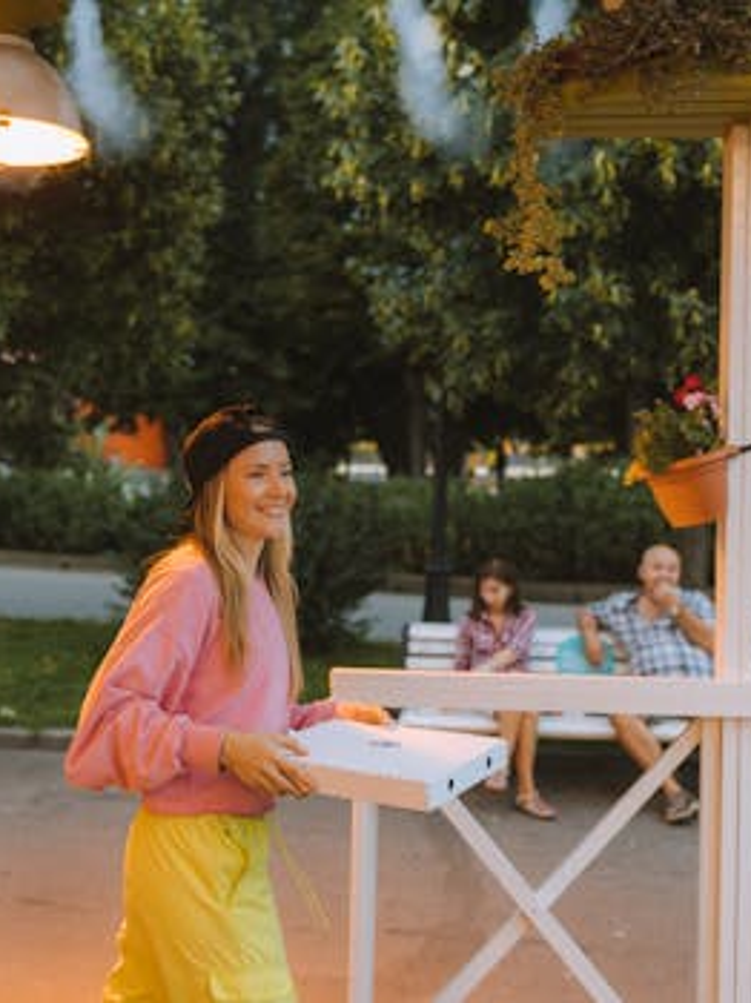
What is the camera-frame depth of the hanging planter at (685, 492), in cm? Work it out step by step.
Edges: (641, 480), (740, 452)
Real size across the view ≈ 27.7 cm
Size in the image = √((740 - 641)² + (480 - 452)²) = 103 px
Focal length ≈ 1530 px
Depth = focal length × real size / size in the image = 1530 × 27.7 / 103 = 411.5 cm
